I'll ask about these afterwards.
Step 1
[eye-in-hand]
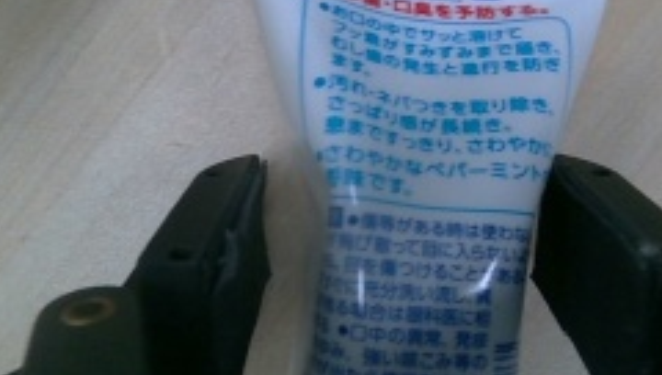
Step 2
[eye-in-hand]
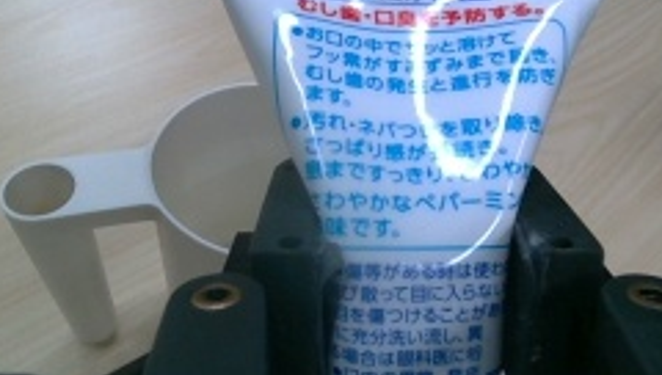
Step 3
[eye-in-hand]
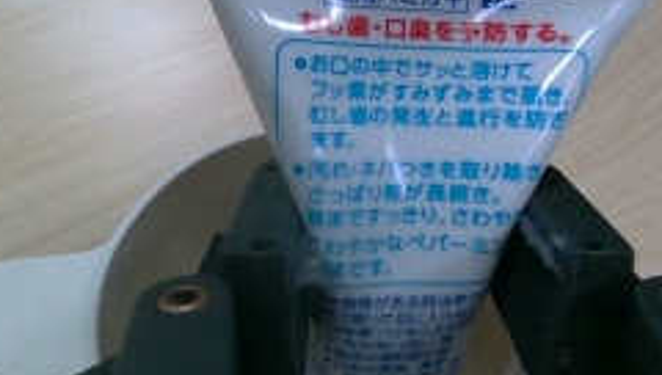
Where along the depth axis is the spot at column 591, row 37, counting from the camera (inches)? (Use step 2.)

17.5

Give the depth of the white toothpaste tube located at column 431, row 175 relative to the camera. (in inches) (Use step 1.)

3.2

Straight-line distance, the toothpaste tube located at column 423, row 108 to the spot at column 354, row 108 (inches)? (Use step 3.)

0.4

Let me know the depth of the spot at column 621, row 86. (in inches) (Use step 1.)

4.5

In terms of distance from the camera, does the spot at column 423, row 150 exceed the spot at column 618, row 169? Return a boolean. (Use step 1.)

false

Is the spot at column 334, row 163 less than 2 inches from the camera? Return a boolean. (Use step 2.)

false

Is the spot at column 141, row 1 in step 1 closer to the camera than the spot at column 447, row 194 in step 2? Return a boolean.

false

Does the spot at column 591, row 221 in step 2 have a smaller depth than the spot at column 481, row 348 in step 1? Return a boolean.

false

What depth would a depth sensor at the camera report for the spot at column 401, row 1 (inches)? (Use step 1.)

3.6

